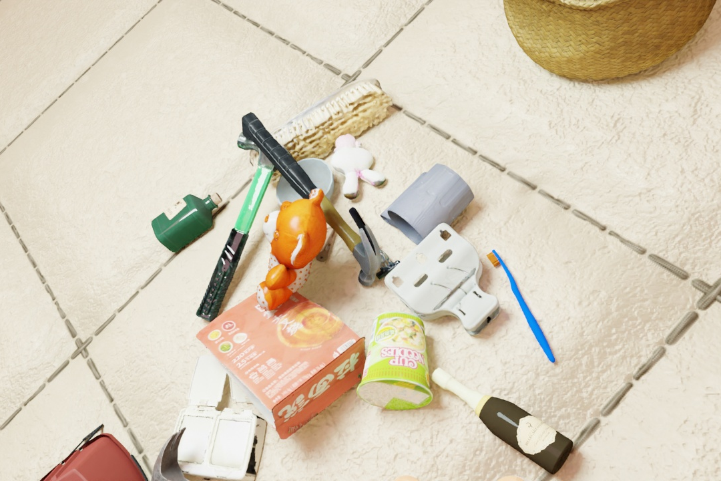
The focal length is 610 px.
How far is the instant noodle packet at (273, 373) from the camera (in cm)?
88.3
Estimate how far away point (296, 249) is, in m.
0.85
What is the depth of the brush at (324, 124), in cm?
108.0
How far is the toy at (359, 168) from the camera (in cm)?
103.6
